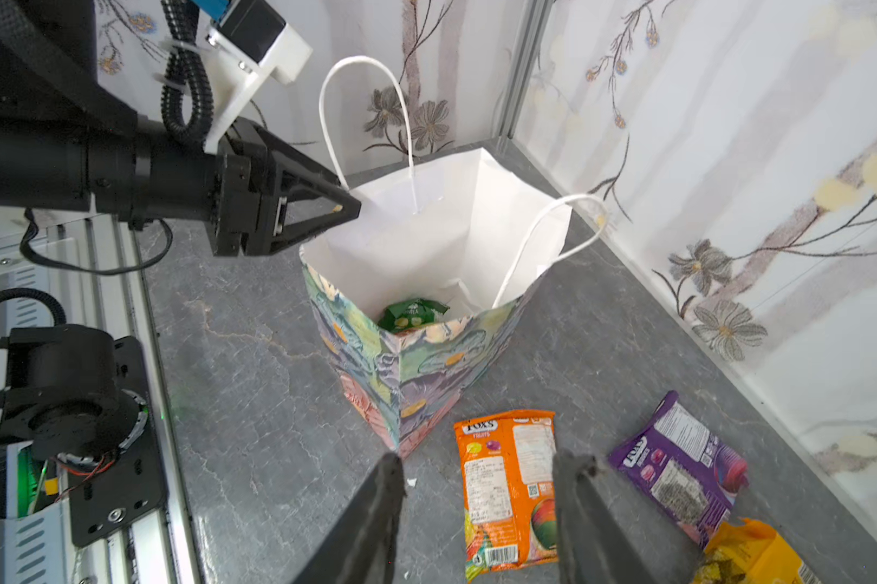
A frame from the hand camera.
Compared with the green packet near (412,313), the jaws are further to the right in the image.
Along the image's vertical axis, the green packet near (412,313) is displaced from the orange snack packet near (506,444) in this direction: up.
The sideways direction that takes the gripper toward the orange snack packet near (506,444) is right.
